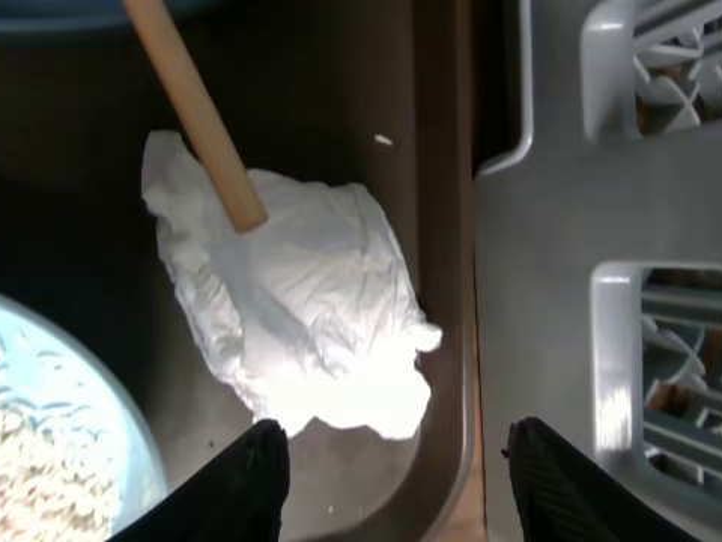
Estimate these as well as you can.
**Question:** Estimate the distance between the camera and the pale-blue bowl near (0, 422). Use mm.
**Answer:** 132mm.

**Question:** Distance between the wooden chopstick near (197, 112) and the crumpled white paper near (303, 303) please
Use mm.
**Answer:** Looks like 65mm.

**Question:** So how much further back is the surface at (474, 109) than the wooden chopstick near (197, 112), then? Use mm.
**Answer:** Depth difference is 89mm.

